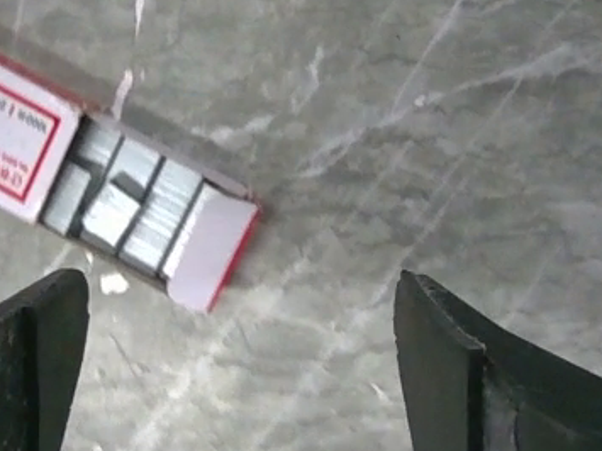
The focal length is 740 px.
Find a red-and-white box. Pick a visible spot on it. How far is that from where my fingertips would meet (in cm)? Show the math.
Where the fingertips would meet: at (239, 294), depth ≈ 14.9 cm
Red-and-white box: at (7, 124), depth ≈ 20.5 cm
Forward = object depth − fingertip depth = 20.5 − 14.9 = 5.6 cm
Right of the fingertips ≈ -6.7 cm
Down from the fingertips ≈ -4.0 cm
Total distance = √(forward² + right² + down²) = √(5.6² + (-6.7)² + (-4.0)²) = 9.6 cm
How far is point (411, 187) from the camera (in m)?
0.210
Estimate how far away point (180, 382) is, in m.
0.225
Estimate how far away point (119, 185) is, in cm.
21.0
